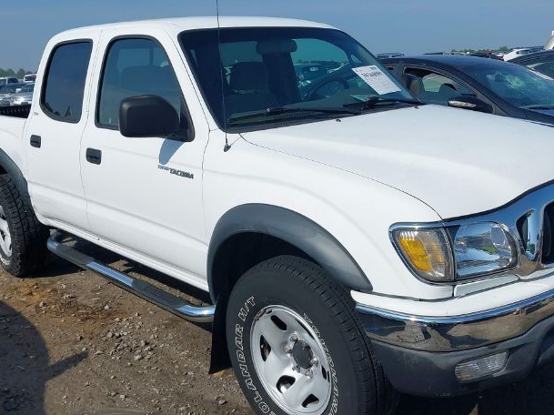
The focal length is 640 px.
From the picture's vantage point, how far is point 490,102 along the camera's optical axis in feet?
19.1

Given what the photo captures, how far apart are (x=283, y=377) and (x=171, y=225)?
3.49ft

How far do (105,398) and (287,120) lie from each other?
1853mm

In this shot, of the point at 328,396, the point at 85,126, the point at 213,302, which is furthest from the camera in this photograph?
the point at 85,126

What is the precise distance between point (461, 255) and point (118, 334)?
2.80m

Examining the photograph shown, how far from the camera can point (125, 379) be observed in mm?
3843

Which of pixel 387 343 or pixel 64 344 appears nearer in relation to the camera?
pixel 387 343

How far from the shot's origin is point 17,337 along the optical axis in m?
4.52

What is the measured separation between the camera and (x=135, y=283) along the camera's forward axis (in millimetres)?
3956

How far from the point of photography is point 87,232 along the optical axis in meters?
4.49

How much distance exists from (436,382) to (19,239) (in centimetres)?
398

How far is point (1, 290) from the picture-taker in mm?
5410

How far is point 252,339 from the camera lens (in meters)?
3.09

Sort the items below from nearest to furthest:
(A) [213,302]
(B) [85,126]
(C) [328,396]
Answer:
(C) [328,396] → (A) [213,302] → (B) [85,126]

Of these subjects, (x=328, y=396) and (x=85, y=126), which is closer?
(x=328, y=396)

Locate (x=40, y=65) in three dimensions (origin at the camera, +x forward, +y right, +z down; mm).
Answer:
(4966, -1779, -1063)

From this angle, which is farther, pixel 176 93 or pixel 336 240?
pixel 176 93

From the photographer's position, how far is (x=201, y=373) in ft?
12.6

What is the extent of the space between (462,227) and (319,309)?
664 mm

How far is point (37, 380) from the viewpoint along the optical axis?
3.88 metres

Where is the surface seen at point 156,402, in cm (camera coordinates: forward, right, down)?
(355, -67, 108)

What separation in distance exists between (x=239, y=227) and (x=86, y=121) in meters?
1.74

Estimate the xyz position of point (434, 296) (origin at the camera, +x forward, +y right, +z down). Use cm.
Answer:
(238, 59, 33)
